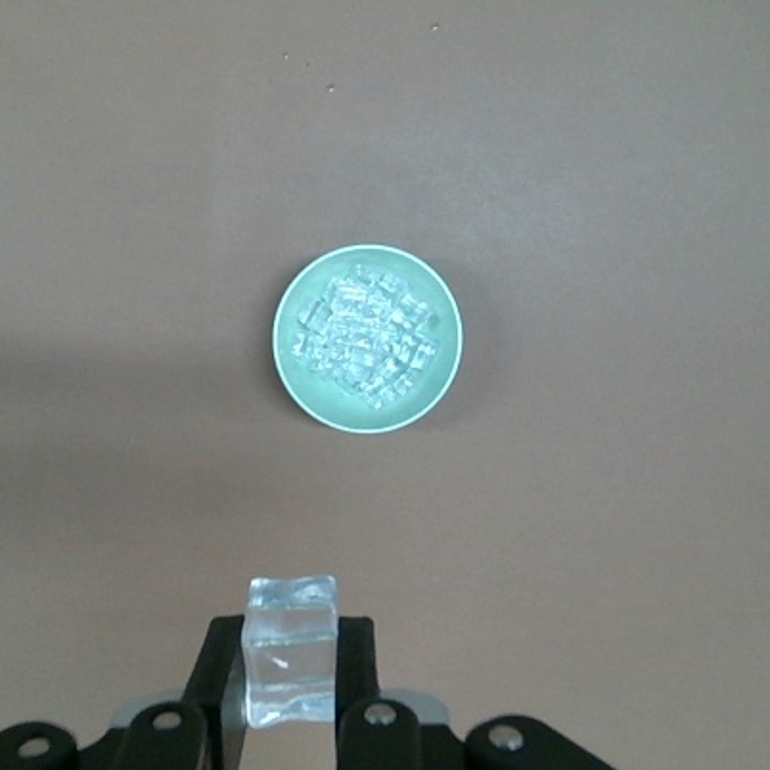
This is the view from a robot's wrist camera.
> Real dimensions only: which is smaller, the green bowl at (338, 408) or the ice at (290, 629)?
the ice
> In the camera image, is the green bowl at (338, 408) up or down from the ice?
up
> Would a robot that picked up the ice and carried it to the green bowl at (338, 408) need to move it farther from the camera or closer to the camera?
farther
